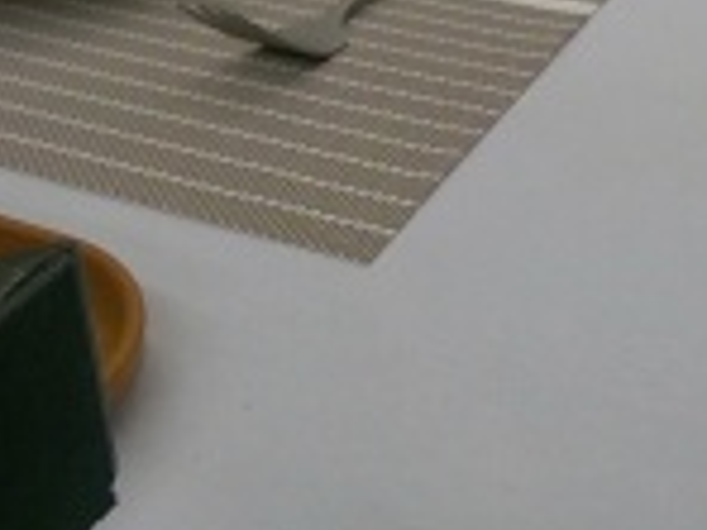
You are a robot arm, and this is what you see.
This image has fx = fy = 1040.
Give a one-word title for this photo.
Tabletop

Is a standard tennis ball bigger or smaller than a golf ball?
A standard tennis ball is bigger than a golf ball.

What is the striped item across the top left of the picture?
A woven placemat

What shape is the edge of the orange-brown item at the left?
Curved and rounded

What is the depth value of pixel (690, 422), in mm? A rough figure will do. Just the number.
182

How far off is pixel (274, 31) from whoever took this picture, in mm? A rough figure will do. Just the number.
315

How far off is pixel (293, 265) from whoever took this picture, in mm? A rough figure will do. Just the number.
232

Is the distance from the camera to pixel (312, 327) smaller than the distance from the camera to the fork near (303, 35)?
yes

